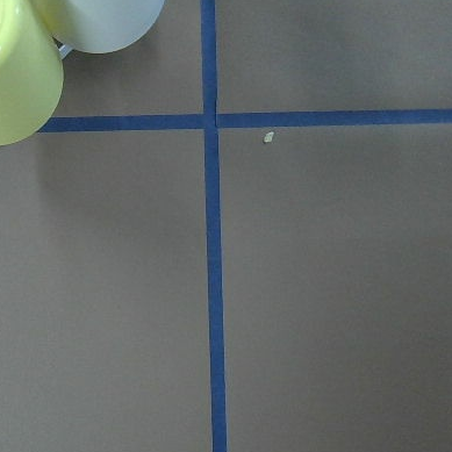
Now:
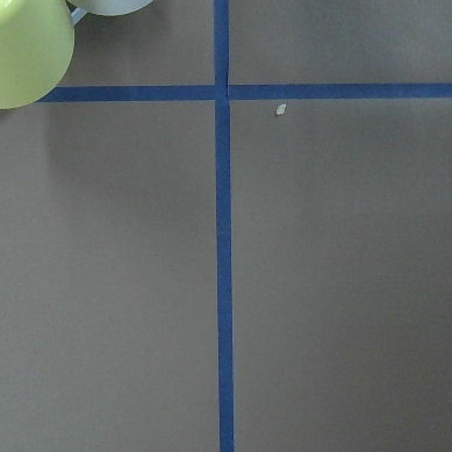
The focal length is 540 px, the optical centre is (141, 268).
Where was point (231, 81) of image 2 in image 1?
[220, 111]
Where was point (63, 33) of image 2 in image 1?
[51, 74]
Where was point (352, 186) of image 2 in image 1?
[340, 211]
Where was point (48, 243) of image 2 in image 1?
[41, 271]
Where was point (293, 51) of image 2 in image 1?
[280, 80]
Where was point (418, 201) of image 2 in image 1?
[406, 225]
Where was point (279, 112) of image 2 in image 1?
[267, 139]
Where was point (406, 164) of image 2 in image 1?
[392, 189]
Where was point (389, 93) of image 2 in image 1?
[375, 120]
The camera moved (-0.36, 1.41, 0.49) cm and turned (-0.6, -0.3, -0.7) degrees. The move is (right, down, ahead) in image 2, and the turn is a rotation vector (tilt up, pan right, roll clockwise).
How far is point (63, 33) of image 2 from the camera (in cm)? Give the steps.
Same point in image 1: (51, 74)
Lens distortion: small
Without the rotation = (51, 74) rotated by (0.6, 0.3, 0.7) degrees = (56, 67)
Disparity in y = 67 - 33 = 34 px
Pixels from centre = 67 - 268 = -201 px
Depth = (focal length × move down - pixels from centre × move ahead) / disparity = (540 × 1.41 - (-201) × 0.49) / 34 = (761.4 - (-98.49)) / 34 = 859.89 / 34 = 25.3 cm
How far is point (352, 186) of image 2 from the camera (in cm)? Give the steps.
Same point in image 1: (340, 211)
Lens distortion: small
Without the rotation = (340, 211) rotated by (0.6, 0.3, 0.7) degrees = (344, 208)
Disparity in y = 208 - 186 = 22 px
Pixels from centre = 208 - 268 = -60 px
Depth = (focal length × move down - pixels from centre × move ahead) / disparity = (540 × 1.41 - (-60) × 0.49) / 22 = (761.4 - (-29.4)) / 22 = 790.8 / 22 = 35.9 cm
